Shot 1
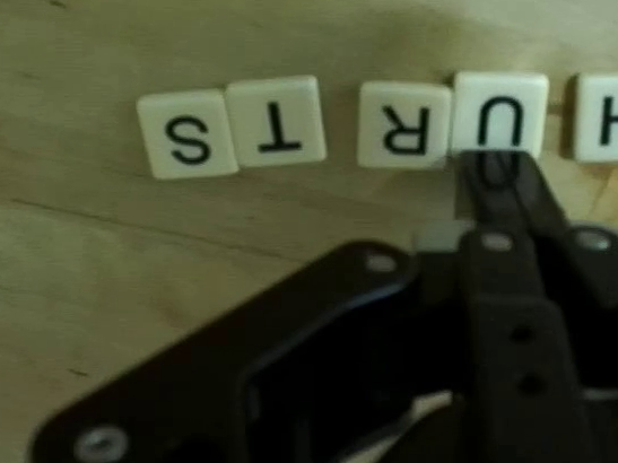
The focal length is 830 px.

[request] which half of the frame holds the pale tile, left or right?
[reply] Left
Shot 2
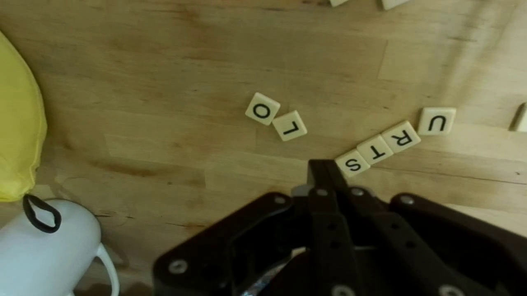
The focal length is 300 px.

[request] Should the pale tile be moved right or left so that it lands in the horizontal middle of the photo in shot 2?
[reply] Left
